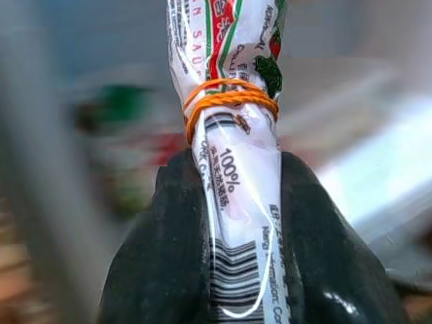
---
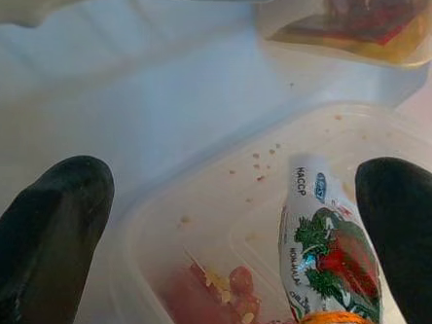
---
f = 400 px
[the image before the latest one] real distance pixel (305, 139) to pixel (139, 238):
299 mm
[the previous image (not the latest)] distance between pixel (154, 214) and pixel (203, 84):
36 mm
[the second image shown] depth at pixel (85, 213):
84 mm
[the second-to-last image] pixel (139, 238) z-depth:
64 mm
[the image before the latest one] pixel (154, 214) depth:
67 mm
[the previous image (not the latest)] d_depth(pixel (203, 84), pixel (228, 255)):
23 mm
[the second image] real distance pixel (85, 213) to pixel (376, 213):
65 mm
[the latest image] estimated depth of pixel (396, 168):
90 mm
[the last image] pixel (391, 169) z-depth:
91 mm
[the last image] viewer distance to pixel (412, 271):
80 mm
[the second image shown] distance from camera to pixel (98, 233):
93 mm
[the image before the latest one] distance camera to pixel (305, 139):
347 mm
